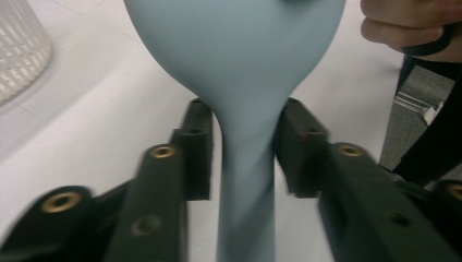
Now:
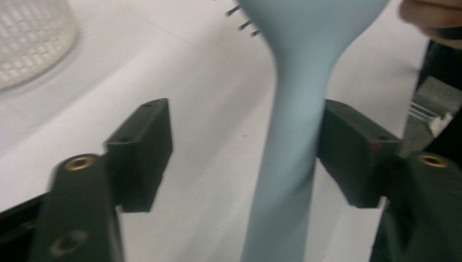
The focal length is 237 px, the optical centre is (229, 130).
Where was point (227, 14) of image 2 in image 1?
hidden
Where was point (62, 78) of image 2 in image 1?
[39, 97]
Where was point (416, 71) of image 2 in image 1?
[397, 70]
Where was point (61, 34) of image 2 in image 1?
[35, 53]
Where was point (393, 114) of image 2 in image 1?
[376, 115]
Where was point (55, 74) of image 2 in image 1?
[31, 94]
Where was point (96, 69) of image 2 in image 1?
[73, 86]
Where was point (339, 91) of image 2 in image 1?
[320, 94]
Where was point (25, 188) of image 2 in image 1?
[0, 215]
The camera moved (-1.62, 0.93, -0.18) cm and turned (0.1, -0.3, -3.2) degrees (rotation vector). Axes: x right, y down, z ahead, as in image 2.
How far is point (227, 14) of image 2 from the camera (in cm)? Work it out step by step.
Match in image 1: hidden, so can't triangulate
Estimated depth ≈ 28.0 cm
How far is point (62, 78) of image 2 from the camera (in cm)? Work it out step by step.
Match in image 1: (39, 97)
Lens distortion: small
Without the rotation = (39, 97) rotated by (-0.1, 0.3, 3.2) degrees = (43, 87)
Shift in x = 43 - 62 = -19 px
Pixels from centre = 43 - 229 = -186 px
Depth = (focal length × move right - pixels from centre × move ahead) / shift = (237 × (-1.62) - (-186) × (-0.18)) / (-19) = (-383.94 - 33.48) / (-19) = -417.42 / (-19) = 22.0 cm
